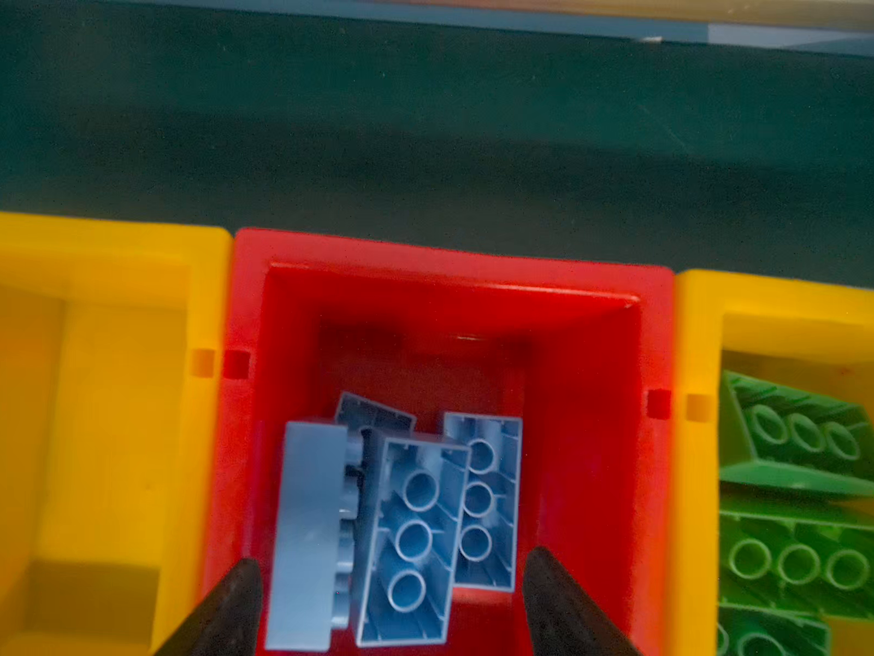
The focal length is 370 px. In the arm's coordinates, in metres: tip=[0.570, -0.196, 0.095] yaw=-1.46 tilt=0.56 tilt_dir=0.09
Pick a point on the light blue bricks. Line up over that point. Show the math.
Light blue bricks: pixel (407, 533)
Spot straight below the gripper: (383, 515)
Gap right in the image ≈ 0.008 m
Gap up in the image ≈ -0.007 m
Image right, in the arm's axes = (cos(yaw), sin(yaw)) = (cos(-1.46), sin(-1.46)) = (0.111, -0.994)
Image up, in the arm's axes = (-sin(yaw), cos(yaw)) = (0.994, 0.111)
Move = gap right × image right + gap up × image up = 0.008 × (0.111, -0.994) + (-0.007) × (0.994, 0.111) = (-0.006, -0.009) m
New position = tip + move = (0.570, -0.196) + (-0.006, -0.009) = (0.564, -0.205) m
Distance to move = √((-0.006)² + (-0.009)²) = 0.011 m
Already lined up (within 0.02 m)? 0.011 < 0.02, so yes
